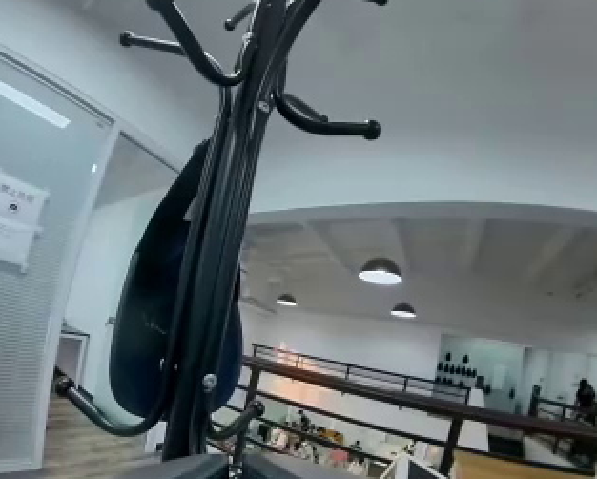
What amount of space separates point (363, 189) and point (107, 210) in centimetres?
263.9

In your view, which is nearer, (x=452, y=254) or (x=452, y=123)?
(x=452, y=123)

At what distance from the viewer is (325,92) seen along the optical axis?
2.439 meters

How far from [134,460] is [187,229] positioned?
2.244 m

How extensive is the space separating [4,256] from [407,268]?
4.251 m

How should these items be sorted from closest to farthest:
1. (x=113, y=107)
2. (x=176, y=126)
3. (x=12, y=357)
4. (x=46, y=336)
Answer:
1. (x=12, y=357)
2. (x=46, y=336)
3. (x=113, y=107)
4. (x=176, y=126)

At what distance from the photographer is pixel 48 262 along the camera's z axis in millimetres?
1269

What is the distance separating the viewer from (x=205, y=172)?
10.32 inches

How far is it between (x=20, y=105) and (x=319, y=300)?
417.5 cm

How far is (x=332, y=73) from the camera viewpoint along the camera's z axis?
246.0 cm

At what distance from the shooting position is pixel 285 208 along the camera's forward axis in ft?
7.313

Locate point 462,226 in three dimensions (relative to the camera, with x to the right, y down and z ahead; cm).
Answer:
(182.6, -20.2, 319.4)

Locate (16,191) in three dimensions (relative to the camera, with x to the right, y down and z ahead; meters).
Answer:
(-1.481, -0.358, 1.123)

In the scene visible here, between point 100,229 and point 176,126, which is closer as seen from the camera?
point 176,126

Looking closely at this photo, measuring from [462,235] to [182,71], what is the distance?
3.304m

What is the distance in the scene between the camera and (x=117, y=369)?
179mm

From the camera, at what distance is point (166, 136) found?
6.923 ft

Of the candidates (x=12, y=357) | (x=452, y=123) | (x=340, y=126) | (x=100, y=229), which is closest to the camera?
(x=340, y=126)

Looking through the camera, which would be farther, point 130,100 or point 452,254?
point 452,254

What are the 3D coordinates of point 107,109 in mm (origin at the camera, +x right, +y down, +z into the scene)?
(-1208, -944, 1649)

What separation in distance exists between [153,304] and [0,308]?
1634 millimetres

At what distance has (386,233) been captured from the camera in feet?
11.990

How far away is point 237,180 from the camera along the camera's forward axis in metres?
0.253
